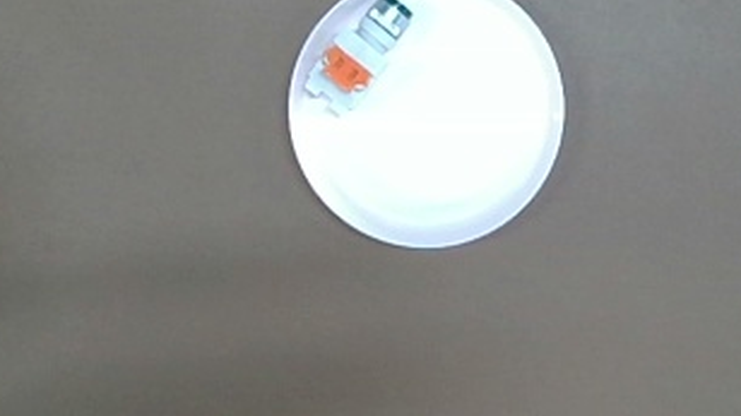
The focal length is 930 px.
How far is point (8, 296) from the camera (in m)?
0.66
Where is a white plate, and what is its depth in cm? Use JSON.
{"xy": [463, 155], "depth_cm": 64.0}
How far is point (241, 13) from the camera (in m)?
0.63
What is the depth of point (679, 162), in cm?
64.5
